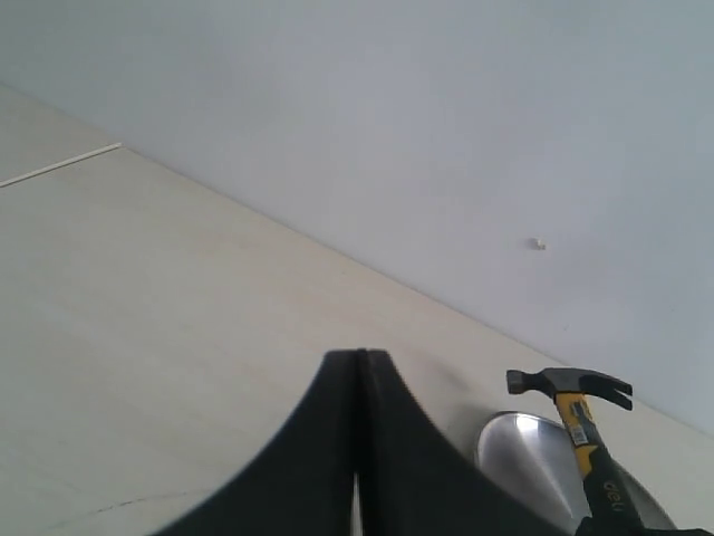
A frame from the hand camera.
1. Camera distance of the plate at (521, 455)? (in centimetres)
49.4 centimetres
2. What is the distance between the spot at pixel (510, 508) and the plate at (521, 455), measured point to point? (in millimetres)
476 millimetres
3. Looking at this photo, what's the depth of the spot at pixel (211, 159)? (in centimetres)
67.9 centimetres
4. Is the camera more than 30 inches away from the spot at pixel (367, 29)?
no
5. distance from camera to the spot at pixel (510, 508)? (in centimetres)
6.4 centimetres
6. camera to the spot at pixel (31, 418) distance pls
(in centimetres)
33.1 centimetres
